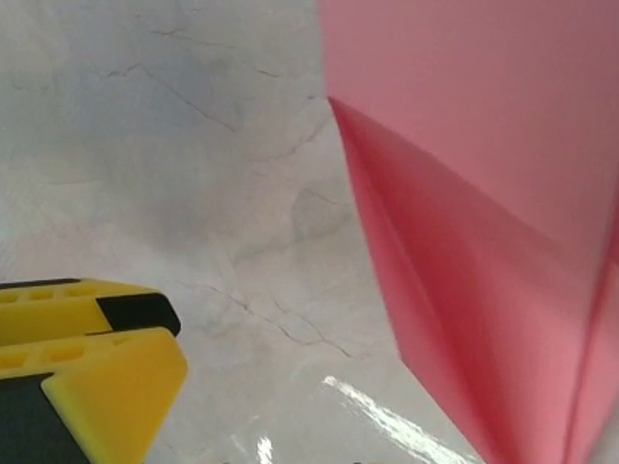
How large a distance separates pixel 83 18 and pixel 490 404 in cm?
22.1

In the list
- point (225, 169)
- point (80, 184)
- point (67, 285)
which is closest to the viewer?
point (67, 285)

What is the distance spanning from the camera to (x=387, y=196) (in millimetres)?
165

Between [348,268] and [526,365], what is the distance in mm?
59

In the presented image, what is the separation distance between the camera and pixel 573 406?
0.142 m

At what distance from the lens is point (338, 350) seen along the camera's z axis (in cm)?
19.6

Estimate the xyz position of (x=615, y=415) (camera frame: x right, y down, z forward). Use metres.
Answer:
(0.070, 0.042, 0.135)

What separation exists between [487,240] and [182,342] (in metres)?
0.169

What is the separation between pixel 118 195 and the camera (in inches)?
10.87

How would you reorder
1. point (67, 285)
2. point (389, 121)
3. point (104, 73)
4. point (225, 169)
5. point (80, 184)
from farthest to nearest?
point (80, 184) → point (104, 73) → point (225, 169) → point (67, 285) → point (389, 121)

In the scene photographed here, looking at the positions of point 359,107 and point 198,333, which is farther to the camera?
point 198,333

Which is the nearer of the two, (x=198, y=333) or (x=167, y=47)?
(x=167, y=47)

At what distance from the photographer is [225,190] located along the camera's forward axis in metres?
0.216

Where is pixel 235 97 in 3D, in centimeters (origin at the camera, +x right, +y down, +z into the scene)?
(-2.5, -4.4, 19.8)

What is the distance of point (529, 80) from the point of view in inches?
5.10

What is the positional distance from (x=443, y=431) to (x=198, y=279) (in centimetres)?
12.0

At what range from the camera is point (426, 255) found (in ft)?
0.525

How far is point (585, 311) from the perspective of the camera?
5.26 inches

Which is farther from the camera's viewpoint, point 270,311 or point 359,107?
point 270,311

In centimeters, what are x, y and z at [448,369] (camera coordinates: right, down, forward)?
(3.9, 3.9, 16.5)

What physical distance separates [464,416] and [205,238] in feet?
0.392

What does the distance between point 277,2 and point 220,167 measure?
0.063m

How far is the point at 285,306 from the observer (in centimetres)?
21.0
